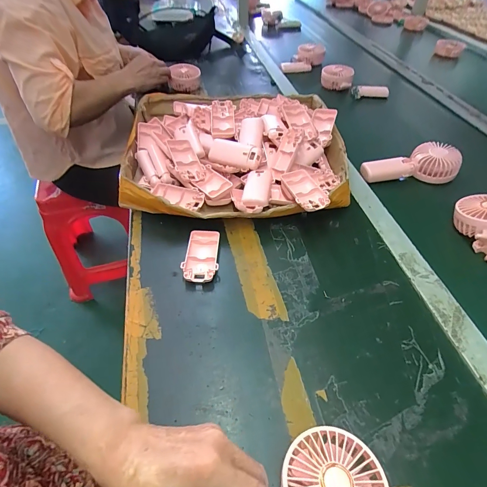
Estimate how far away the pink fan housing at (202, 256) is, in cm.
47.2
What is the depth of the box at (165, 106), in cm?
61.5
